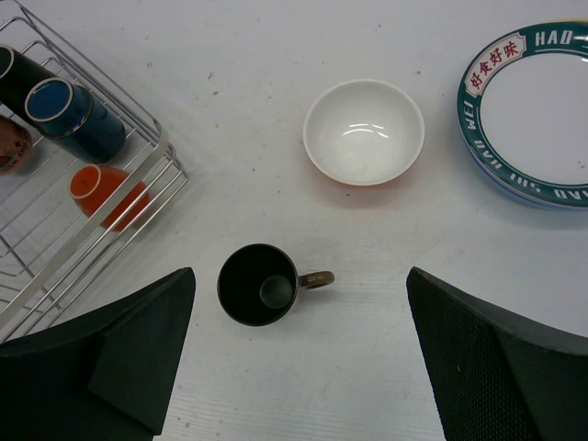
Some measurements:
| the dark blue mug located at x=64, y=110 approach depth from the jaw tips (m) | 0.220 |
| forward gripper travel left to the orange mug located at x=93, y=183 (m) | 0.167 |
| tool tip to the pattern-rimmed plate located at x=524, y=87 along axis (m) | 0.266 |
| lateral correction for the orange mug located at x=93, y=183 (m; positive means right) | -0.197 |
